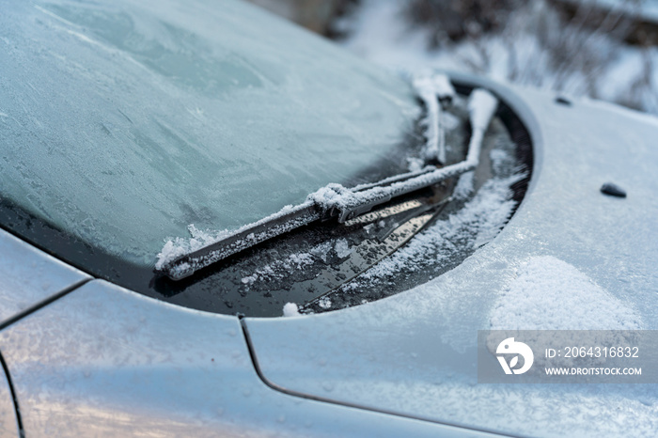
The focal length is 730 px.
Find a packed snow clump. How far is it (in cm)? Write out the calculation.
Position in the image: (559, 301)
Opposite edges: (503, 295), (638, 316)
Apparent span = √((638 - 503)² + (316 - 295)²) = 137 px
True span ≈ 21.0 cm
Distance = focal length × true span / apparent span = 730 × 21.0 / 137 = 111.9 cm
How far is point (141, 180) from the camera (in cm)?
114.3
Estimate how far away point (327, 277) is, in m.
1.137
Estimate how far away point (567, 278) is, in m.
1.164
